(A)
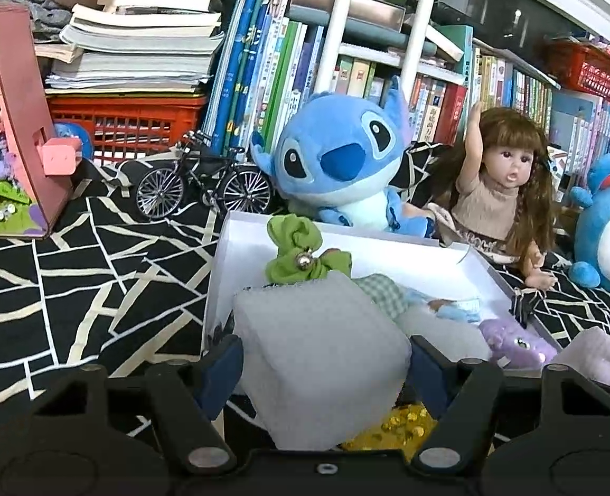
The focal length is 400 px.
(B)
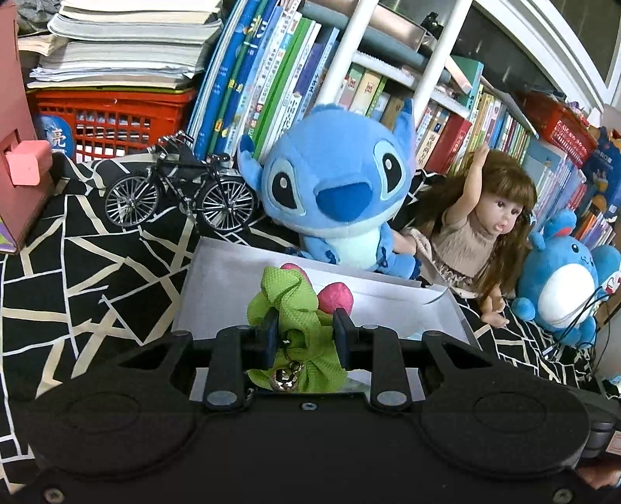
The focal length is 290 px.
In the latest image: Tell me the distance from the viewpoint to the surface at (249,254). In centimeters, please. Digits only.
26.4
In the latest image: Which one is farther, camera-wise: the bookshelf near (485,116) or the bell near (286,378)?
bookshelf
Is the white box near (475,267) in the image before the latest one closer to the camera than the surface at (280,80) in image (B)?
no
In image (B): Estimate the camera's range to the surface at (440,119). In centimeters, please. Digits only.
36.6
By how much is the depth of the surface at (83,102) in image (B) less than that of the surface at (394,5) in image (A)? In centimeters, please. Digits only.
26.7
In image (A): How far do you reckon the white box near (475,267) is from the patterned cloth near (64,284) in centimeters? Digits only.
43.6
